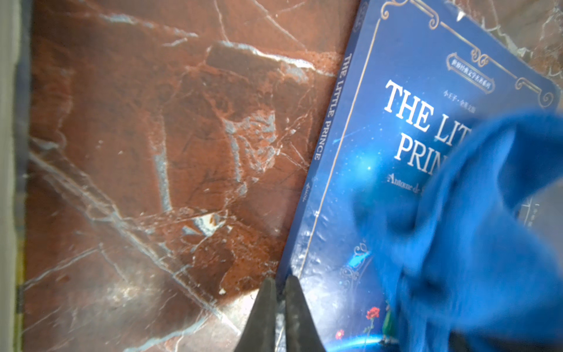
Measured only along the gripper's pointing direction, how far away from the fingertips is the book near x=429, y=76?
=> 2.4 in
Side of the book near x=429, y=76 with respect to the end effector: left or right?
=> Right
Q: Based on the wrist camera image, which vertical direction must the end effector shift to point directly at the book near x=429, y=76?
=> Up
